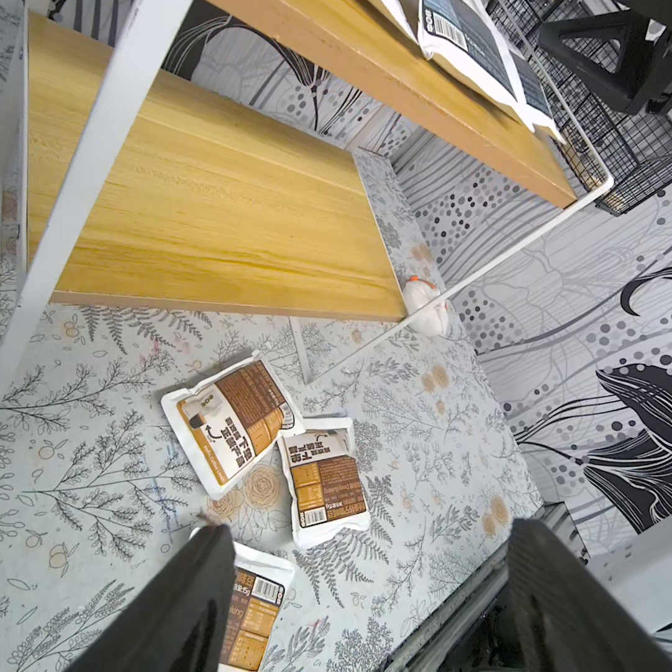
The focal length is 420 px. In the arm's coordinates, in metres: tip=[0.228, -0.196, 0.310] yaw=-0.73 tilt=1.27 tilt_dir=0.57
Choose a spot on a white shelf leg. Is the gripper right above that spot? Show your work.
White shelf leg: at (94, 148)
Going straight down, the gripper lands at: (60, 633)
Offset right in the picture ~ -0.088 m (measured parallel to the ground, though from here the point appears right of the landing spot)
Offset up in the picture ~ 0.101 m
Picture right, in the arm's axes = (cos(yaw), sin(yaw)) = (cos(-0.73), sin(-0.73)) = (0.745, -0.667)
Picture up, in the arm's axes = (-sin(yaw), cos(yaw)) = (0.667, 0.745)
Move = offset right * picture right + offset up * picture up = -0.088 * (0.745, -0.667) + 0.101 * (0.667, 0.745) = (0.002, 0.134) m
Target = tip + move = (0.228, -0.196) + (0.002, 0.134) = (0.230, -0.062) m
Length of the move = sqrt(0.002**2 + 0.134**2) = 0.134 m
Lined up (within 0.02 m)? 0.134 >= 0.02, so no
